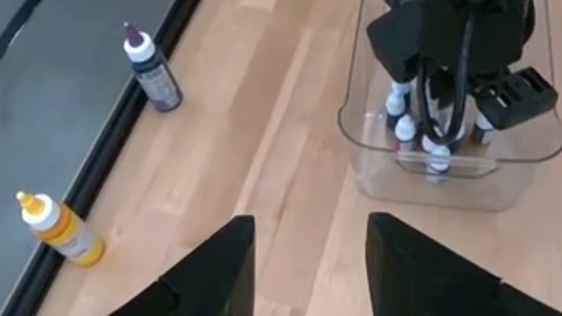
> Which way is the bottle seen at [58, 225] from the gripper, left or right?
left
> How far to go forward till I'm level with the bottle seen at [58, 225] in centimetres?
30.1 centimetres
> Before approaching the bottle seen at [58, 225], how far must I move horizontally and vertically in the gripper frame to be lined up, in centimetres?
18.7 centimetres to the left, 16.1 centimetres down
